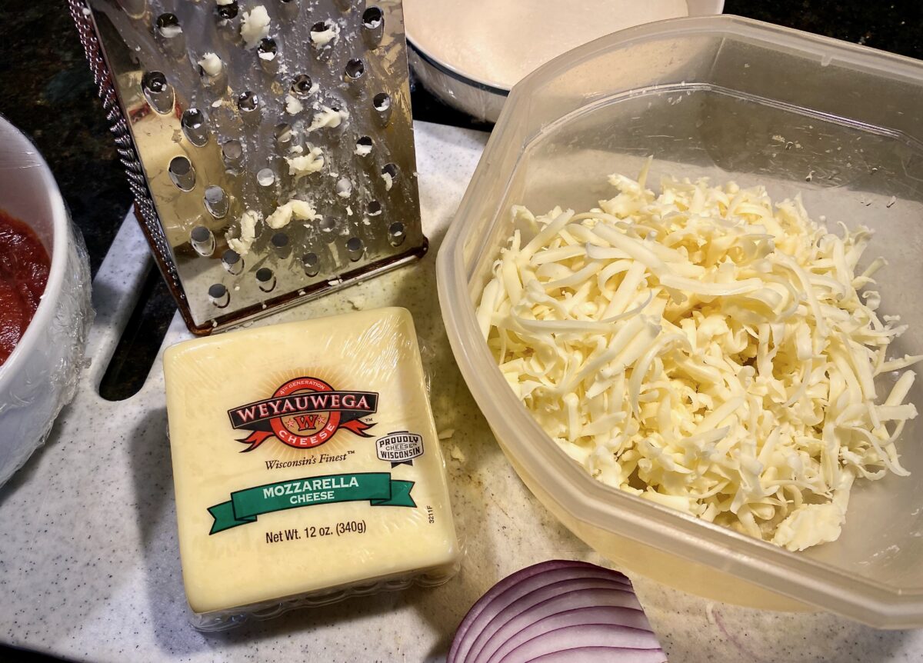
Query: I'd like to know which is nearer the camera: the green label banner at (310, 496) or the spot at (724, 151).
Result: The green label banner at (310, 496)
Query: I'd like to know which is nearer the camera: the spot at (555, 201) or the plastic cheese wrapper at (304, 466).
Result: The plastic cheese wrapper at (304, 466)
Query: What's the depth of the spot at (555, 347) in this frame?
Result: 37 cm
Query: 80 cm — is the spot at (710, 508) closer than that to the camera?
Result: Yes
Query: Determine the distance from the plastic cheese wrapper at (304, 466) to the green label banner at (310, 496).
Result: 1 cm
